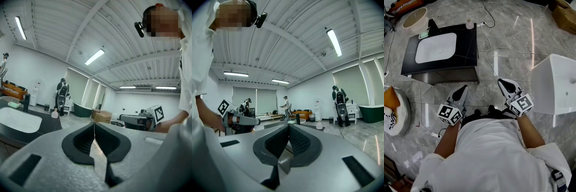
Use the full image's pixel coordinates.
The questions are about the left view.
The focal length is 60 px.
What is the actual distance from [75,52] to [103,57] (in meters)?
1.344

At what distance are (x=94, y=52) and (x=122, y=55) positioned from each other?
1.111 metres

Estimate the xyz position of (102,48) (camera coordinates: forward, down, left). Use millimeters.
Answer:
(1729, -1741, -251)

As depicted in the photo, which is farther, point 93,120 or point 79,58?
point 93,120

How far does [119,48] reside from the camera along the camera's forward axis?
150.0 centimetres

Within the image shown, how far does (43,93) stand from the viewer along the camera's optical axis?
2381mm

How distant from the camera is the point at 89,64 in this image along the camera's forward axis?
9.740 feet

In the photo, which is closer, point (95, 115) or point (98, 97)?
point (95, 115)

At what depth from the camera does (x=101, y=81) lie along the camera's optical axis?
4.663m

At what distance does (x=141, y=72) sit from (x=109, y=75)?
191.0 cm

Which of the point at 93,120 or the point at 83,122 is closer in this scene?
the point at 83,122

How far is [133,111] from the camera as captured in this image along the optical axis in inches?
169.58

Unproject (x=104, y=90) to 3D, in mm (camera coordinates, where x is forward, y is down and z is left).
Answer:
(5001, -519, -753)

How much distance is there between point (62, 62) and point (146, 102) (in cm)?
659.3

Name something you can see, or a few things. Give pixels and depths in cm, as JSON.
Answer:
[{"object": "bottle", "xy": [54, 113], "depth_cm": 57.3}]

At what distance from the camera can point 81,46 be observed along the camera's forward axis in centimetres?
177.1

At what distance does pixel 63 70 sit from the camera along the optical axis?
2.888 m

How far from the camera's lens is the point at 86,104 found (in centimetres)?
410.5
